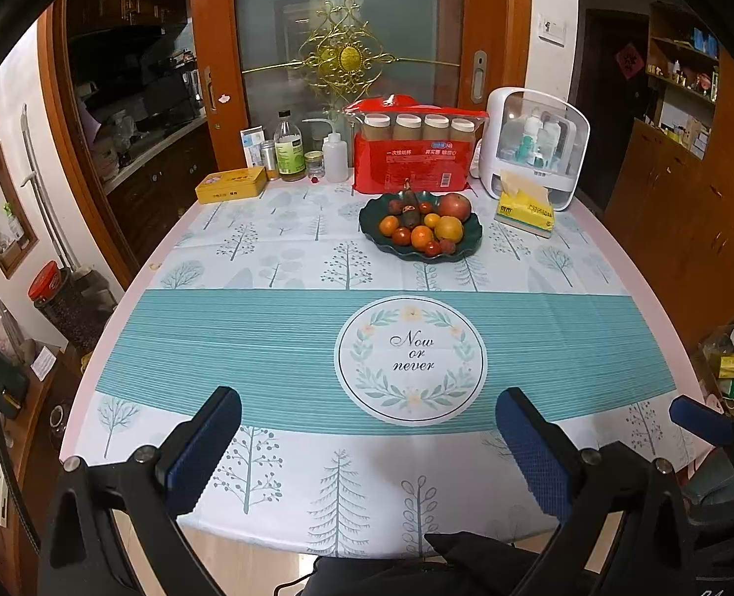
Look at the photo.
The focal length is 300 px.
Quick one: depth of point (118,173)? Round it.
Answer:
Approx. 1.03 meters
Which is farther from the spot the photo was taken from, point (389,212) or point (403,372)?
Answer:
Point (389,212)
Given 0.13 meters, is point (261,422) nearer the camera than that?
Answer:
No
